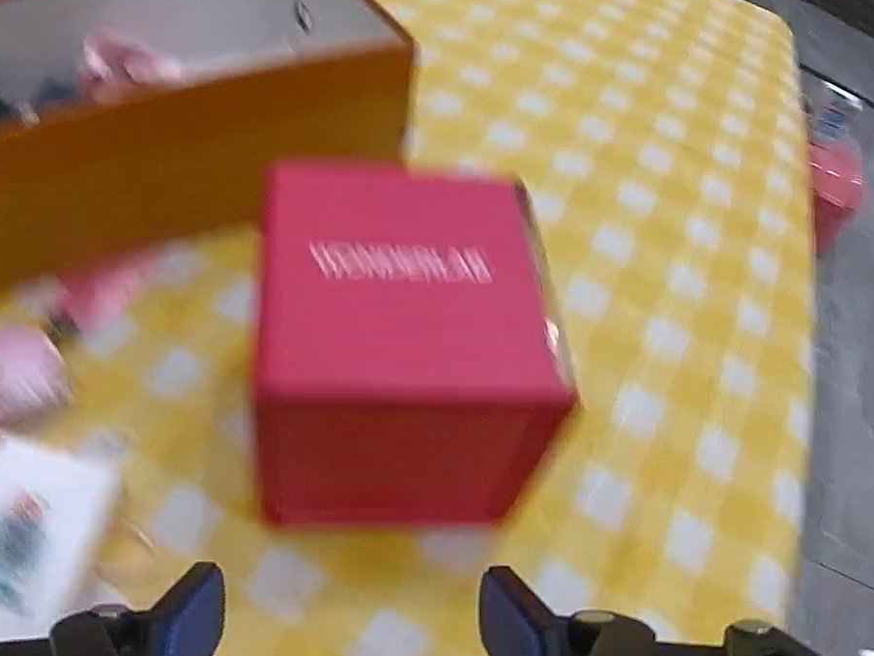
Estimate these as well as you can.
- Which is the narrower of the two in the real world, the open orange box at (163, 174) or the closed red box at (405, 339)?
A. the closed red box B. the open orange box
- A
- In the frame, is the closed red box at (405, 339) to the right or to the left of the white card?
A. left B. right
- B
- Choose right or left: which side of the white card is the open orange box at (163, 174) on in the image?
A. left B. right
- B
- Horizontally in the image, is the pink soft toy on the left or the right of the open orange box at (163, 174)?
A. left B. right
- A
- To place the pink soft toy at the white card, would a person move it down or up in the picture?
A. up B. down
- B
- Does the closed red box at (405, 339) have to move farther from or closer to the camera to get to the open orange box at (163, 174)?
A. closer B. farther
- B
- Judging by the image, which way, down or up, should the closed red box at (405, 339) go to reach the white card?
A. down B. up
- A
